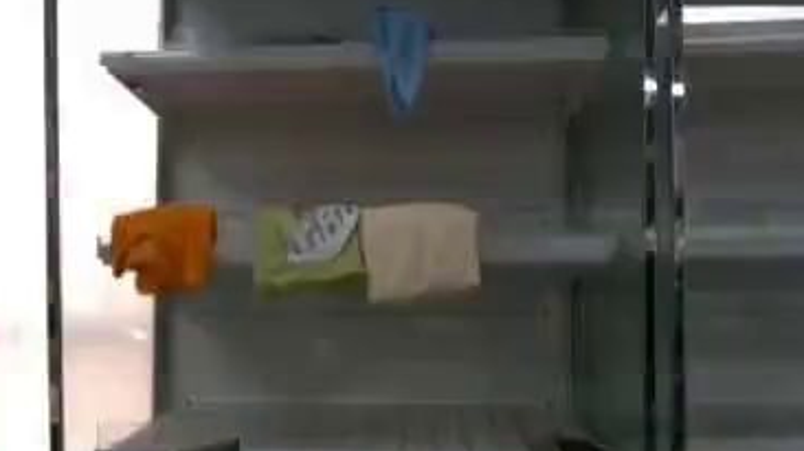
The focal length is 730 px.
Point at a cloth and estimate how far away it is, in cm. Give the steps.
Location: (418, 236)
Edges: (365, 256), (477, 245)
Apparent span = √((477 − 365)² + (256 − 245)²) = 113 px
Actual span ≈ 18.7 cm
Distance from the camera = focal length × actual span ÷ apparent span = 730 × 18.7 ÷ 113 = 120.8 cm
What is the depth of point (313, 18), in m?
1.654
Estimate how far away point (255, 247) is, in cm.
125.0
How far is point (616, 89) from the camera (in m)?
1.229
